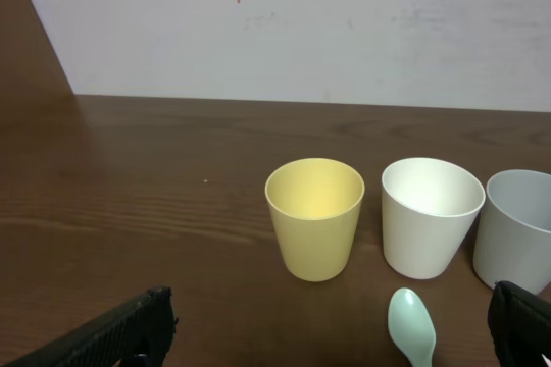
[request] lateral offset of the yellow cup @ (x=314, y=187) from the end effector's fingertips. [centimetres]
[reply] left: 0.8 centimetres
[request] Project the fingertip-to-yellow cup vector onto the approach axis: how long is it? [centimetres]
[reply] 19.2 centimetres
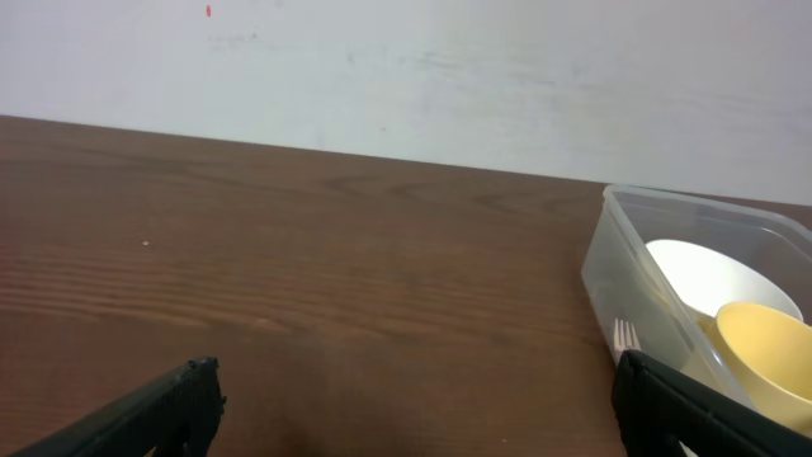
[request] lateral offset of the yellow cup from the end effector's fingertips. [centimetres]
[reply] right: 22.8 centimetres
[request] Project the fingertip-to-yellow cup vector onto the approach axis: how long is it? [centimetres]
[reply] 13.7 centimetres
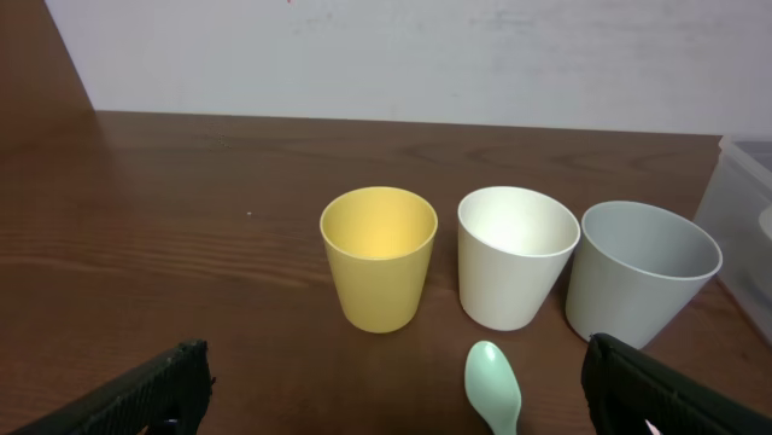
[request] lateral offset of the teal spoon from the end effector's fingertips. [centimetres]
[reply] right: 6.4 centimetres
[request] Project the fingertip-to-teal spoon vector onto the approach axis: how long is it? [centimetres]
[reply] 9.9 centimetres
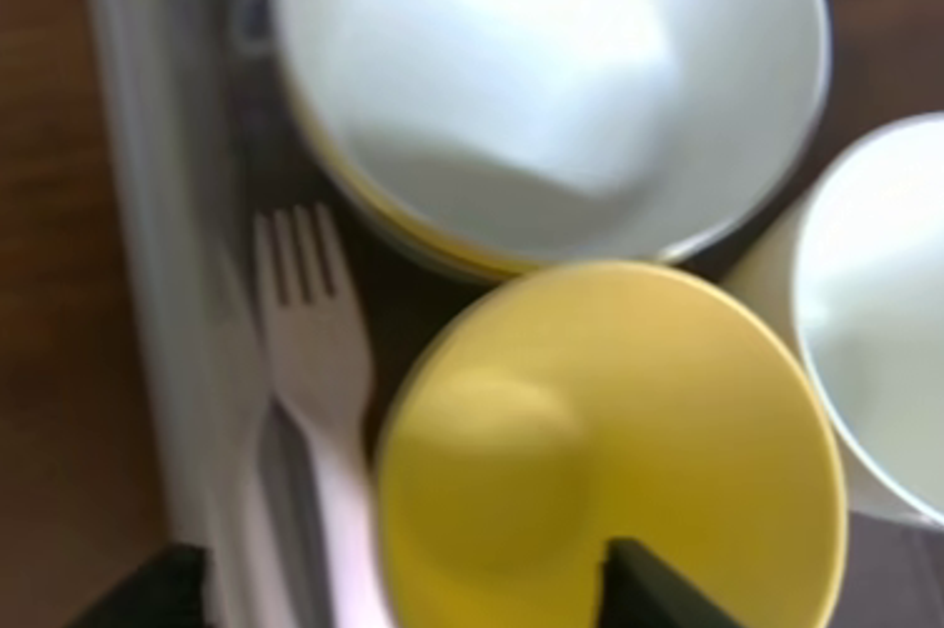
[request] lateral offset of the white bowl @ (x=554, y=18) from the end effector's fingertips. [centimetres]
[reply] right: 4.7 centimetres
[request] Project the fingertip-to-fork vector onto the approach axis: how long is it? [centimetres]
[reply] 11.6 centimetres
